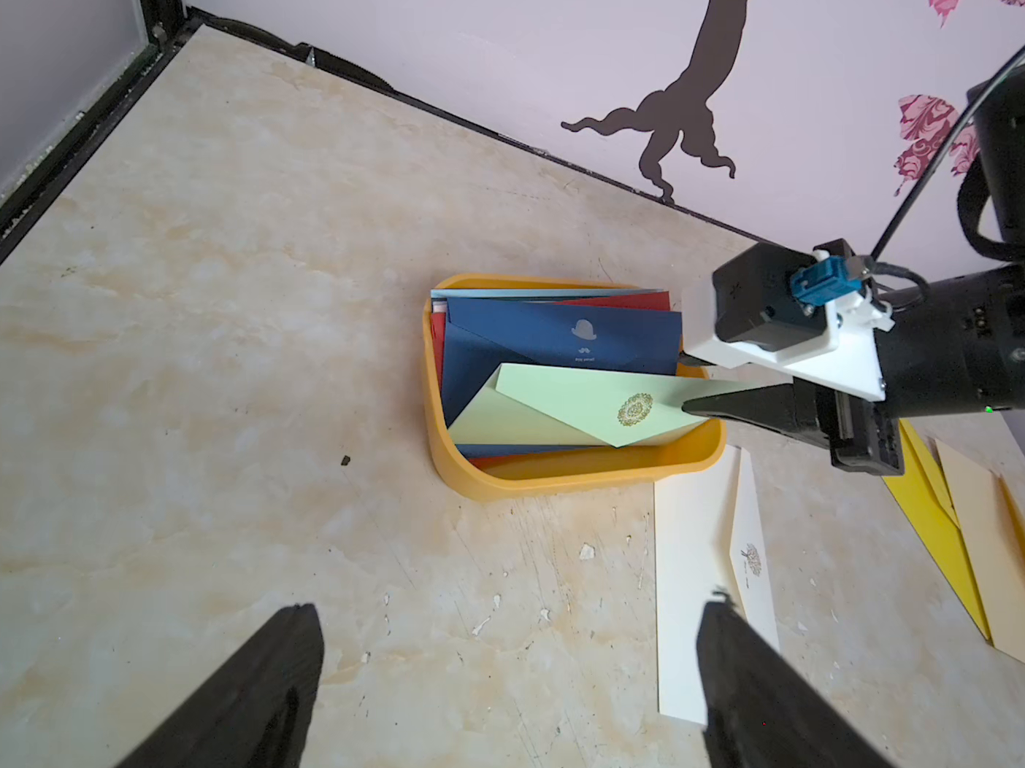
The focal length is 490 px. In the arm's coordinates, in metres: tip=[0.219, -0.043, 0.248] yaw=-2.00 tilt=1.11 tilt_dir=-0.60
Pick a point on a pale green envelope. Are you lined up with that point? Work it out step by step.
Pale green envelope: pixel (559, 406)
Going straight down, the gripper lands at: (364, 692)
Gap right in the image: about 0.094 m
Gap up in the image: about 0.144 m
Image right, in the arm's axes = (cos(yaw), sin(yaw)) = (cos(-2.00), sin(-2.00)) = (-0.416, -0.909)
Image up, in the arm's axes = (-sin(yaw), cos(yaw)) = (0.909, -0.416)
Move = gap right * image right + gap up * image up = 0.094 * (-0.416, -0.909) + 0.144 * (0.909, -0.416) = (0.092, -0.145) m
New position = tip + move = (0.219, -0.043) + (0.092, -0.145) = (0.311, -0.188) m
Distance to move = sqrt(0.092^2 + (-0.145)^2) = 0.172 m
Lined up (within 0.02 m)? 0.172 >= 0.02, so no
